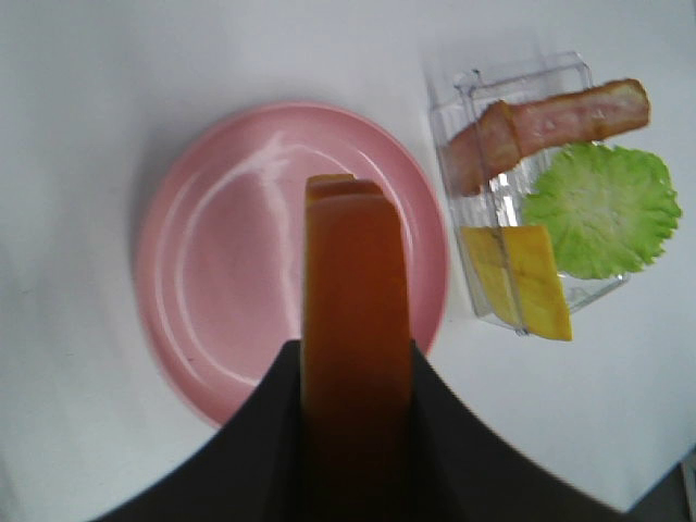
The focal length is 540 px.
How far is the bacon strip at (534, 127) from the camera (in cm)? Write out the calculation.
Physical size ≈ 15.3 cm
Edge pixels: (447, 163), (641, 85)
Size in the image = √((641 - 447)² + (163 - 85)²) = 209 px
Distance = focal length × physical size / size in the image = 540 × 15.3 / 209 = 39.5 cm
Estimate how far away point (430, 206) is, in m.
0.381
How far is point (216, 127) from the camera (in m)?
0.302
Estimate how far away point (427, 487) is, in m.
0.073
